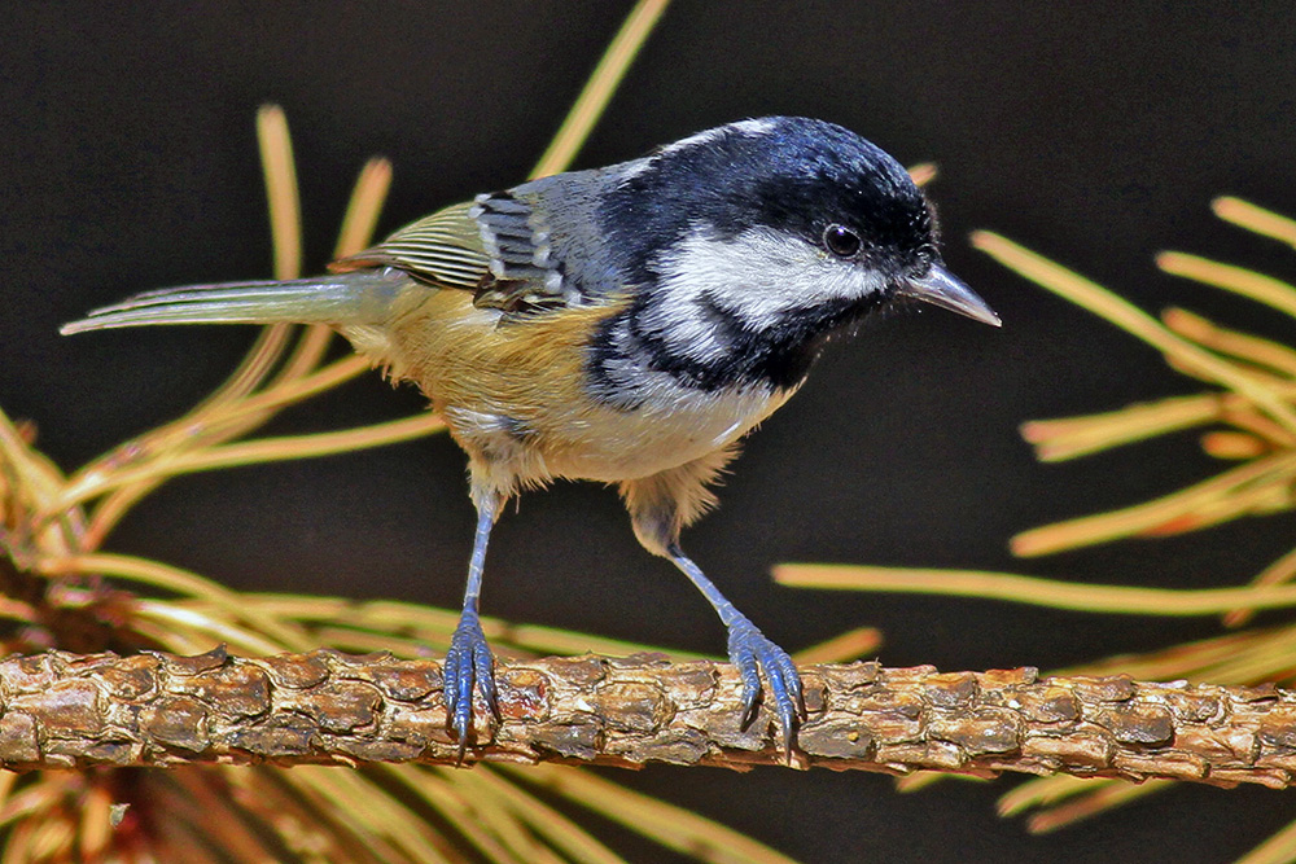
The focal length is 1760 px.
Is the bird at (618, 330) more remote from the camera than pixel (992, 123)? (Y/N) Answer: N
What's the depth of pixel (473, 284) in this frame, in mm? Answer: 198mm
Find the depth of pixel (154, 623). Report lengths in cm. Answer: 18cm
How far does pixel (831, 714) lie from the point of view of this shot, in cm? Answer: 17cm
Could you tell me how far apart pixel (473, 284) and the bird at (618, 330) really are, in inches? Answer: 1in
